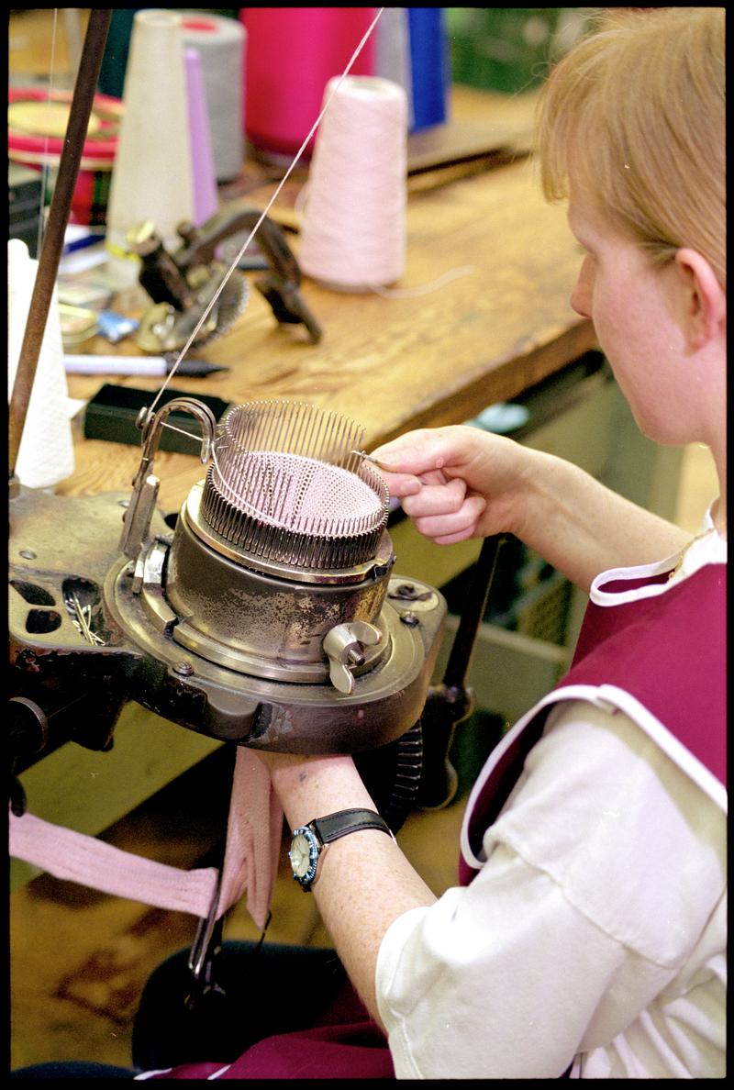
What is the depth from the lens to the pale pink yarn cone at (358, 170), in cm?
166.2
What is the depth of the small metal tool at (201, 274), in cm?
142.8
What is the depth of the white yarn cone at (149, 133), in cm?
157.2
